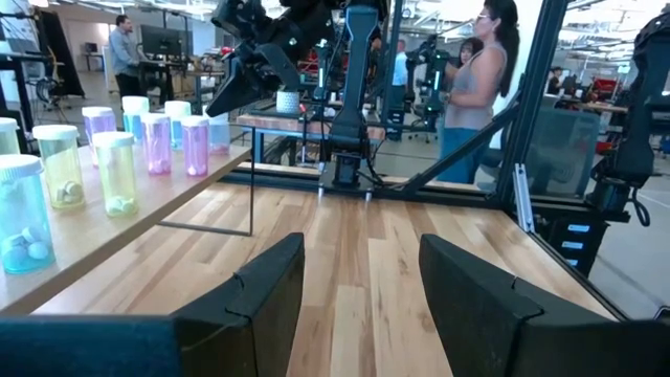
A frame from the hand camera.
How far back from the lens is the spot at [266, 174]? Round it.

around 0.81 meters

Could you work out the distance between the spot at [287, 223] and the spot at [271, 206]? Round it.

around 0.08 meters

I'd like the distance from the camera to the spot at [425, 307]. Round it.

around 0.41 meters

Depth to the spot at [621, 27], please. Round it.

around 3.70 meters

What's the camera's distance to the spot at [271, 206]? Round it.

around 0.67 meters

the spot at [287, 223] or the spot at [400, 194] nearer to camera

the spot at [287, 223]

